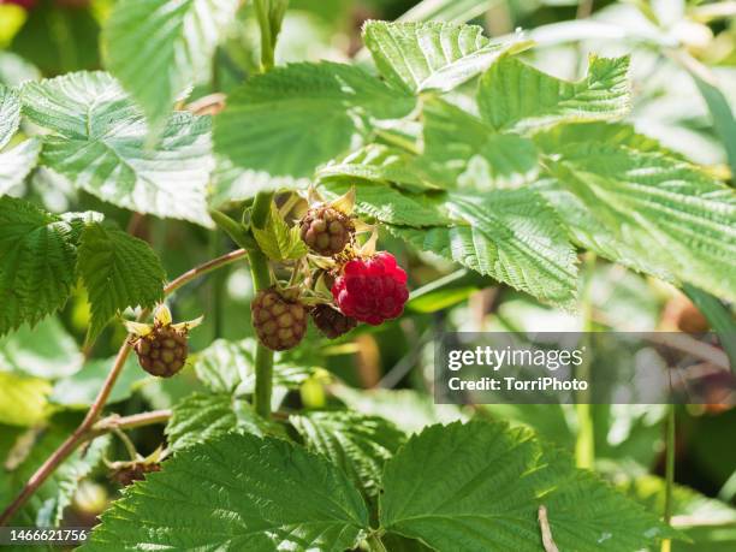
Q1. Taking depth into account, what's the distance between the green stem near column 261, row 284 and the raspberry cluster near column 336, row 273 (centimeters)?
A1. about 2.2 cm

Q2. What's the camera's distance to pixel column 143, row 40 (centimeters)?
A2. about 33.8 cm

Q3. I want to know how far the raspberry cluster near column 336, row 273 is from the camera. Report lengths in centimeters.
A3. about 40.8 cm

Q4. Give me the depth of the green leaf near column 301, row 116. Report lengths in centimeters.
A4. about 34.7 cm

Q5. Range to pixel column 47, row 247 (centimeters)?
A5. about 40.6 cm

